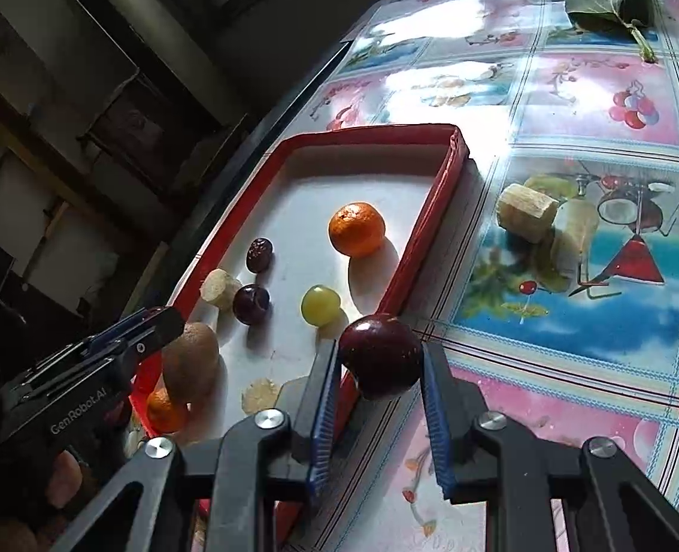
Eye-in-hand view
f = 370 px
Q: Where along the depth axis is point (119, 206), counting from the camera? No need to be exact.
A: About 1.71 m.
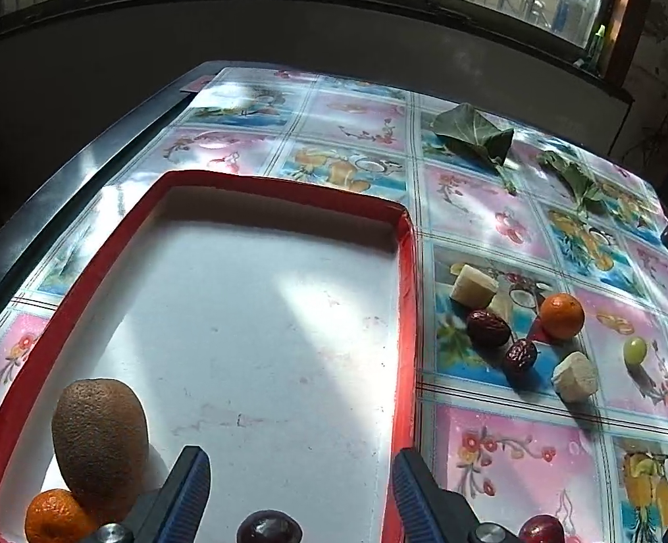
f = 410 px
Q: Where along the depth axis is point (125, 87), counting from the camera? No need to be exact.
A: About 1.22 m.
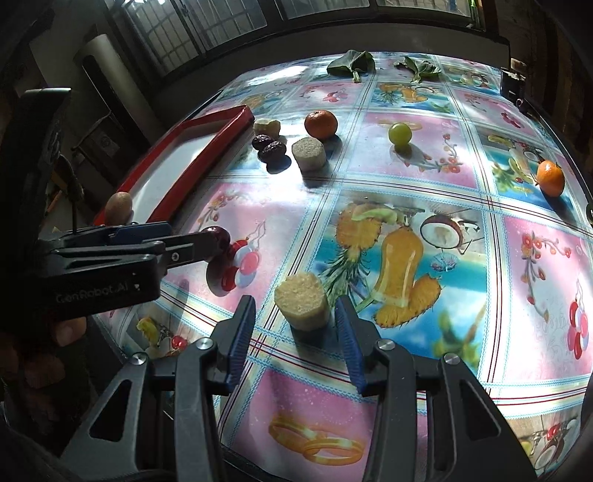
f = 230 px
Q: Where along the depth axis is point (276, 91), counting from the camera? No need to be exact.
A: About 0.40 m.
